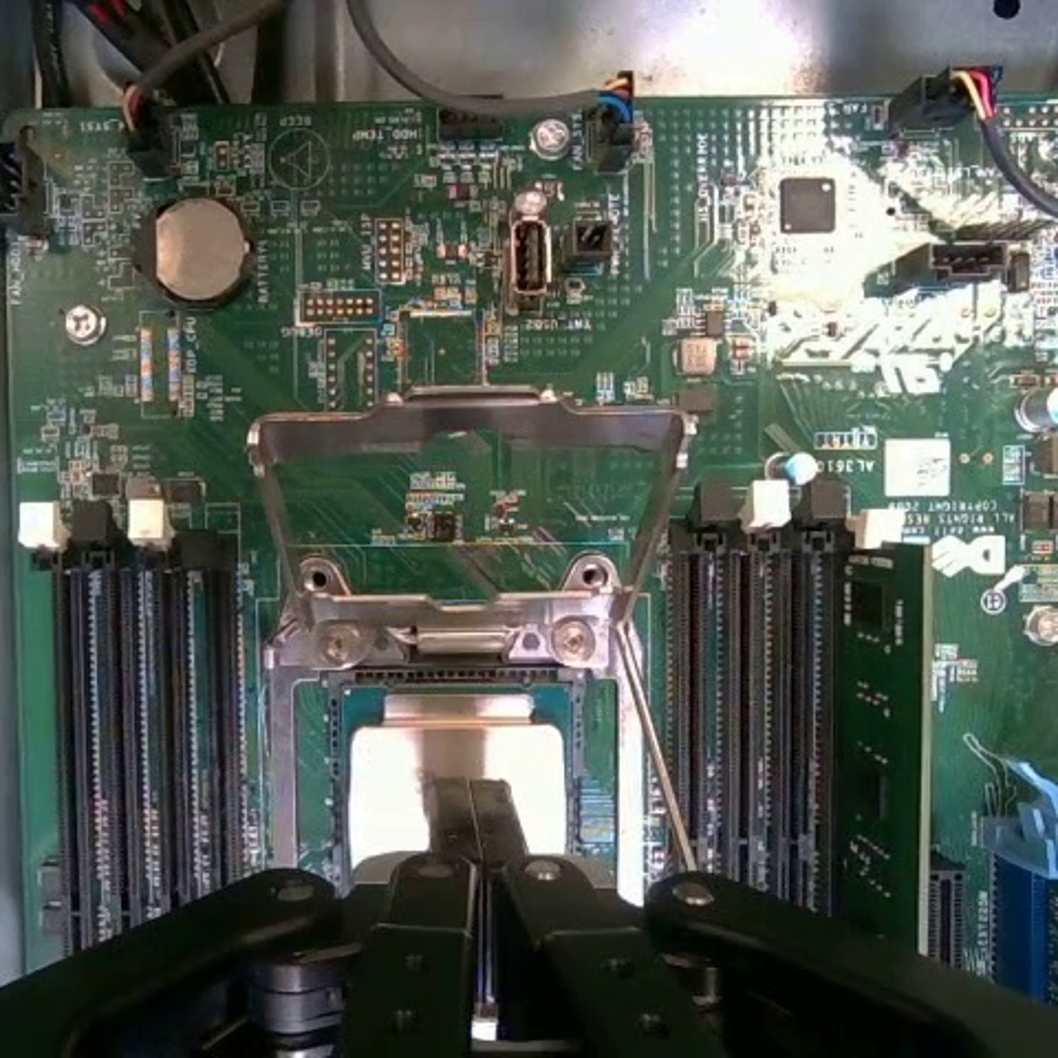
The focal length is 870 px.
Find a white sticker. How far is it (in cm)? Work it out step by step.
Pixel: (918, 461)
Edges: (884, 468), (951, 468)
Apparent size = 951 - 884 = 67 px
Actual size ≈ 1.4 cm
Depth = focal length * actual size / apparent size = 870 * 1.4 / 67 = 18.2 cm
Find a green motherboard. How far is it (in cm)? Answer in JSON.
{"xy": [810, 276], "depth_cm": 17.5}
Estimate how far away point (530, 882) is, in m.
0.106
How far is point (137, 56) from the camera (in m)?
0.163
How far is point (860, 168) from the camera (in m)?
0.174
